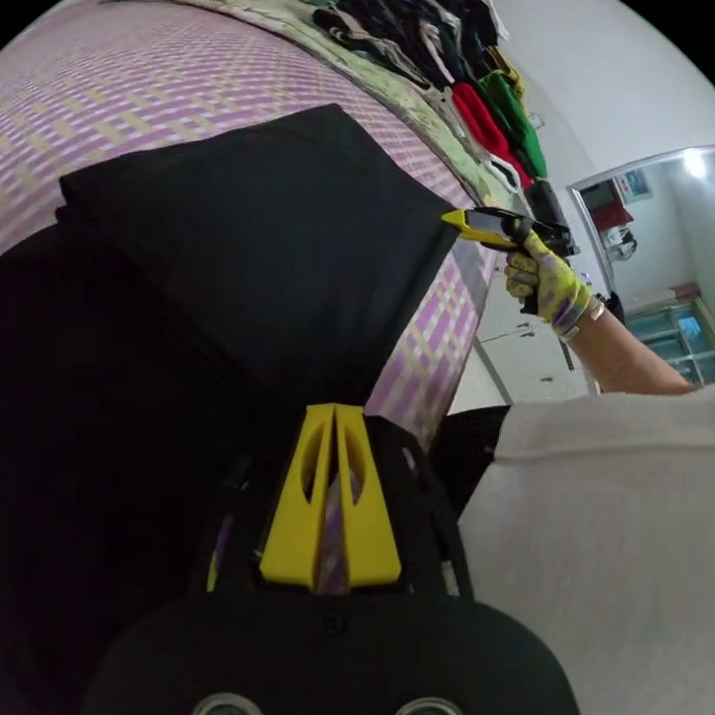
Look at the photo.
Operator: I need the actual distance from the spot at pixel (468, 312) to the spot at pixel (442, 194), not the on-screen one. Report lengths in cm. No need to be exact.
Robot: Roughly 29 centimeters.
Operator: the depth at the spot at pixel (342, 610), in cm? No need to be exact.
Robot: Roughly 4 centimeters.
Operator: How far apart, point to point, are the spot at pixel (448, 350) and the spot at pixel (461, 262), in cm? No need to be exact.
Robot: Roughly 20 centimeters.
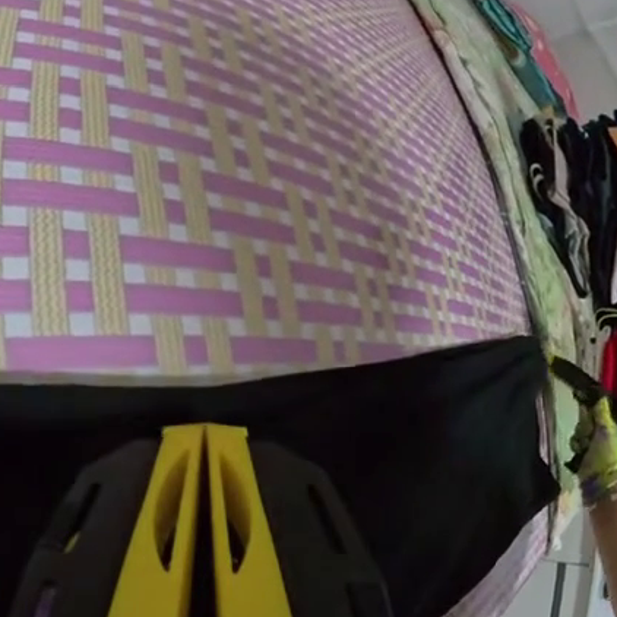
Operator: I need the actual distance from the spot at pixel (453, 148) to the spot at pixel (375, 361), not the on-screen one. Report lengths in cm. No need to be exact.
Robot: Roughly 56 centimeters.
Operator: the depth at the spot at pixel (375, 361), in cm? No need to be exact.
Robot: Roughly 36 centimeters.
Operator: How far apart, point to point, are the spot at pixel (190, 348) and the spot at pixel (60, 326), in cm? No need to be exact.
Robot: Roughly 8 centimeters.
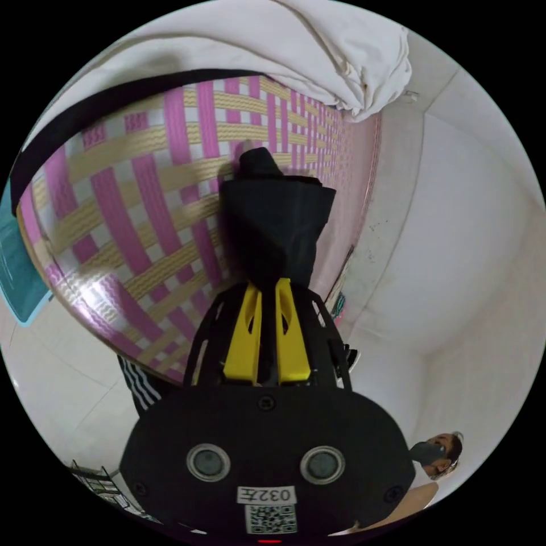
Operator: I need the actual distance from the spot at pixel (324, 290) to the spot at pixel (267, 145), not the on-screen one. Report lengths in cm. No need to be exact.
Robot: Roughly 110 centimeters.
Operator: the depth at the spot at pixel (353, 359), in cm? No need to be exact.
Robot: Roughly 138 centimeters.
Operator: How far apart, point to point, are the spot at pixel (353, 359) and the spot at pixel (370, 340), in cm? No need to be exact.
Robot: Roughly 183 centimeters.
